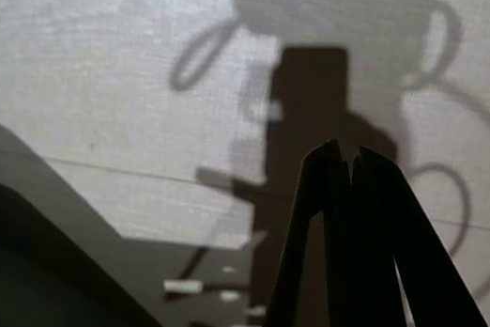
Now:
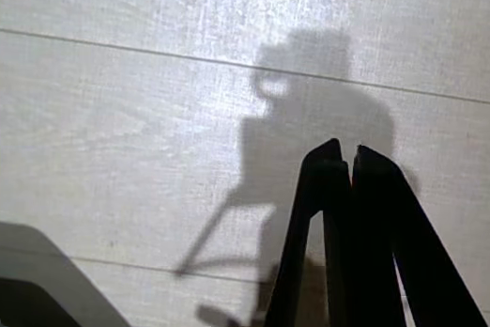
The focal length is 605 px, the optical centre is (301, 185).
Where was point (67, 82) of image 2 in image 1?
out of view
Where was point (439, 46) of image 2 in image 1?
out of view
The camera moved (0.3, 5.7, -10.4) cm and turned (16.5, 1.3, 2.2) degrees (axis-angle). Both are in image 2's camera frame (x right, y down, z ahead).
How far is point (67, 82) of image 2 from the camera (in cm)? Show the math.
Same point in image 1: out of view, so can't triangulate
Estimated depth ≈ 54.5 cm
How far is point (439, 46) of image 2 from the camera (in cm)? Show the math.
Same point in image 1: out of view, so can't triangulate
Estimated depth ≈ 54.9 cm
